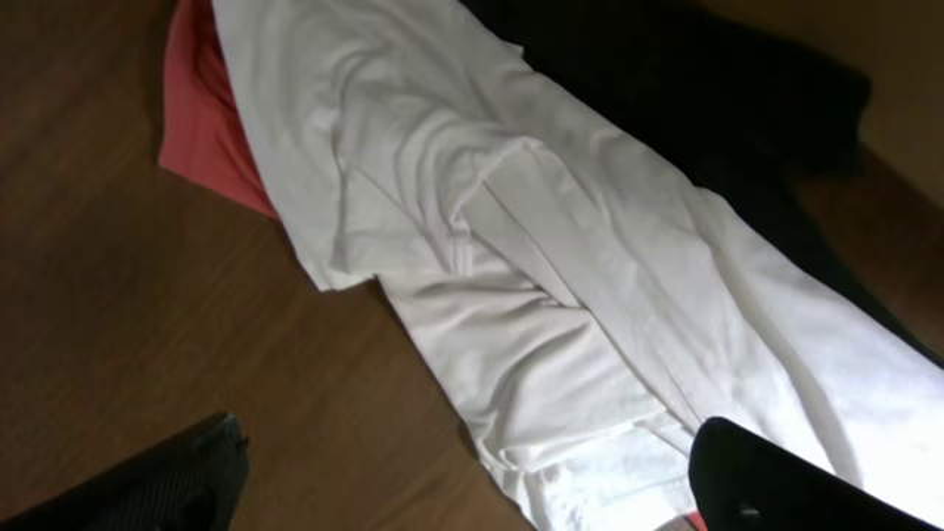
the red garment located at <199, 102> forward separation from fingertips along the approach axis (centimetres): 22.3
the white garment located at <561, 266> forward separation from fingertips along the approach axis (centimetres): 17.9
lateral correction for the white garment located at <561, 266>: right
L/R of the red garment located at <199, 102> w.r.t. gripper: left
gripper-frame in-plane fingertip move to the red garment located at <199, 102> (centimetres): left: 16.1; up: 4.1
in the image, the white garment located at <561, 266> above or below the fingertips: above
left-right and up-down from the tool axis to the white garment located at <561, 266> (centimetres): right: 5.3; down: 4.5
